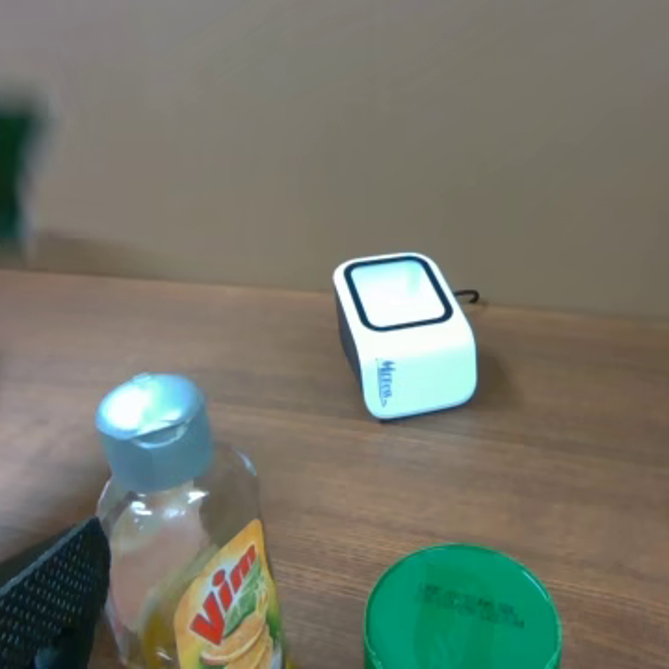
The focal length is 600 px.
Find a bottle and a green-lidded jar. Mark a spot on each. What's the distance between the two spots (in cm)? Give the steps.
Bottle: pixel (192, 614), depth: about 19.2 cm
Green-lidded jar: pixel (461, 614), depth: about 20.2 cm
Offset across the image: about 8.8 cm
Depth offset = 20.2 - 19.2 = 1.0 cm
Straight-line distance = sqrt(offset across the image^2 + depth offset^2) = sqrt(8.8^2 + 1.0^2) = 8.9 cm
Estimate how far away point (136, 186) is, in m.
0.69
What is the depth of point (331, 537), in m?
0.35
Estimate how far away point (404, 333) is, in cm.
44.5
